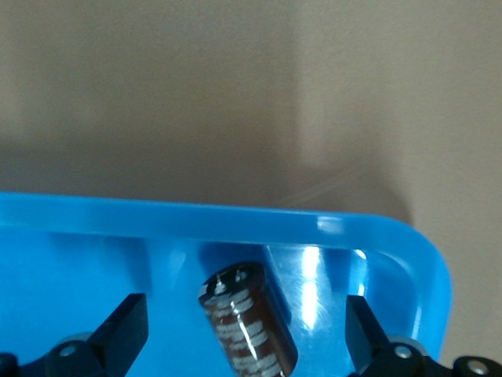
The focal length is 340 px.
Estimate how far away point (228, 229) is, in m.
0.118
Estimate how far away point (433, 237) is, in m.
0.154
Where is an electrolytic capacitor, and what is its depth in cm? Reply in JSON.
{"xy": [235, 298], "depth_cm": 13.3}
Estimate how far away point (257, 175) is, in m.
0.147
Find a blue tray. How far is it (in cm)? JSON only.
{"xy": [65, 257], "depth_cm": 15.5}
